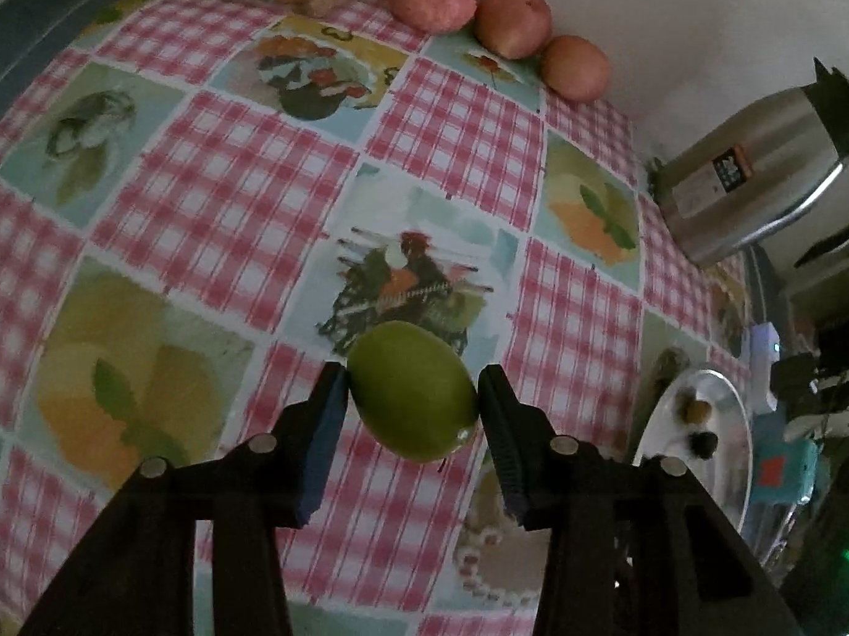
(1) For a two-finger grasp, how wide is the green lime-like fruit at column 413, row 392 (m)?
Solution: about 0.036 m
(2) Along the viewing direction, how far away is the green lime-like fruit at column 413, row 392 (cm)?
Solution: about 10.9 cm
